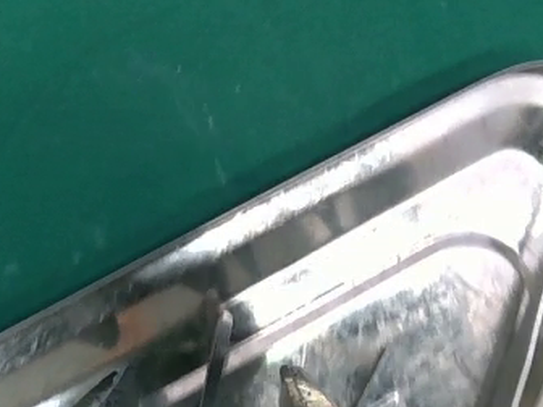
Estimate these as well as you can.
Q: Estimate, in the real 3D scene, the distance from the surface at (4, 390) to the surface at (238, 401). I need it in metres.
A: 0.059 metres.
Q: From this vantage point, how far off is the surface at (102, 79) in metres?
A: 0.146 metres.
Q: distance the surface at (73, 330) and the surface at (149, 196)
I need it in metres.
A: 0.037 metres.
